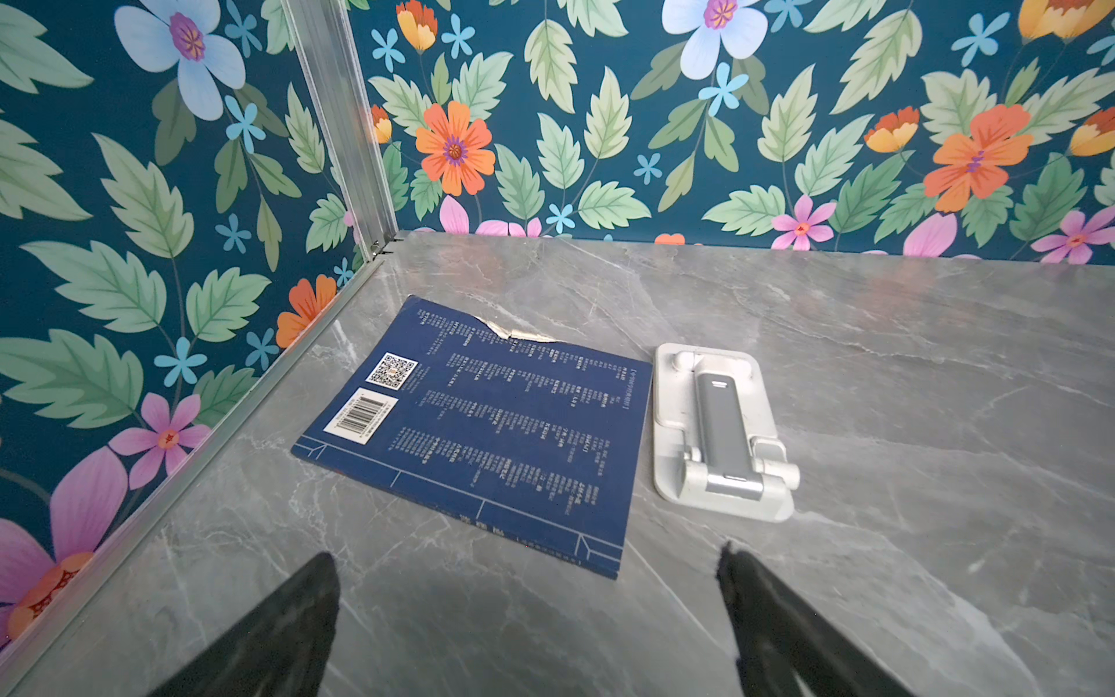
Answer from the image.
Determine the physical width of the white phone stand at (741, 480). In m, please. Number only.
0.067
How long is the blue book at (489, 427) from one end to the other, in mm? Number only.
184
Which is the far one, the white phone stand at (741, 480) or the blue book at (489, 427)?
blue book
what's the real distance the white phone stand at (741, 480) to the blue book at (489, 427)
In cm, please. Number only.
13.1
